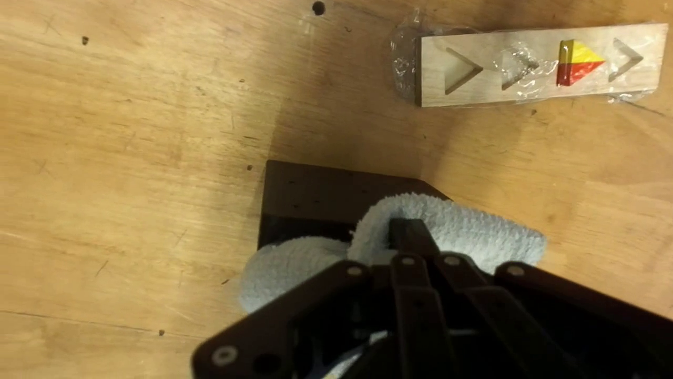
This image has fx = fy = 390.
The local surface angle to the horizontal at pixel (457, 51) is 1°.
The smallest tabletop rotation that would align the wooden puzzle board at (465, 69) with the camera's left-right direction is 4°.
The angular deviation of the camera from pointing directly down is 18°.
